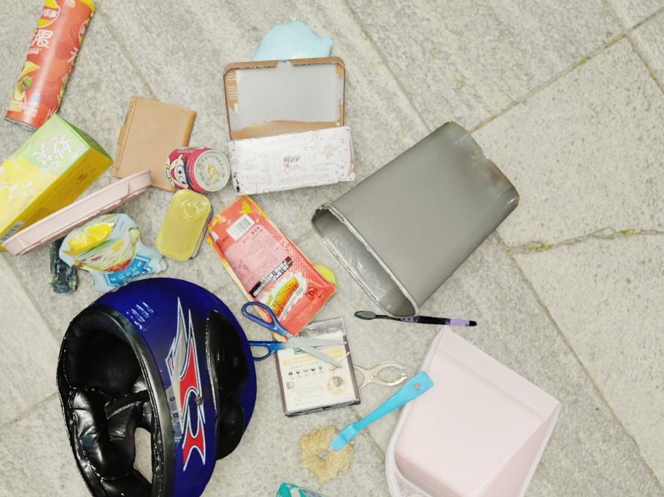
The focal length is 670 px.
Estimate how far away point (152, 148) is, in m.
1.019
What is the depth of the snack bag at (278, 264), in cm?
98.4
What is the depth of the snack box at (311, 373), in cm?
99.8
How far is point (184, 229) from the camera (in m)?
0.978
